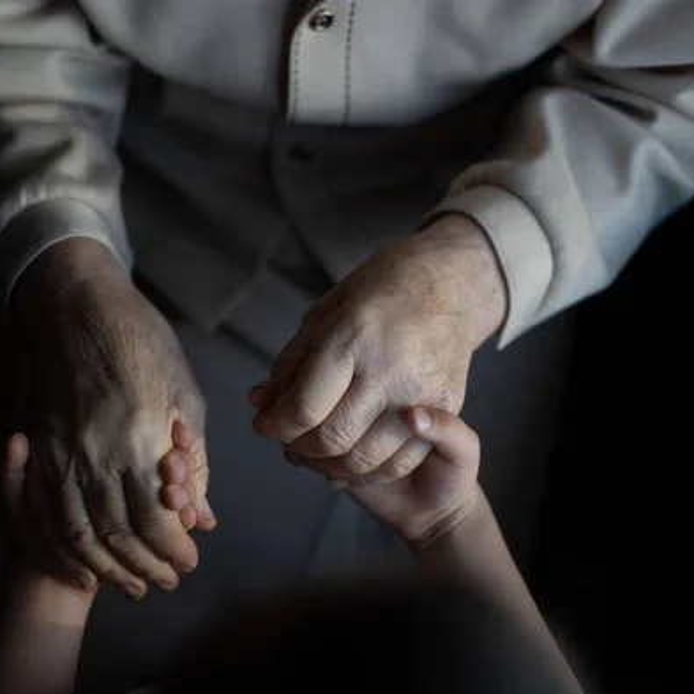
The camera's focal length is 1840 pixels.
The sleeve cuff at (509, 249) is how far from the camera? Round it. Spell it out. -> ninety-four centimetres
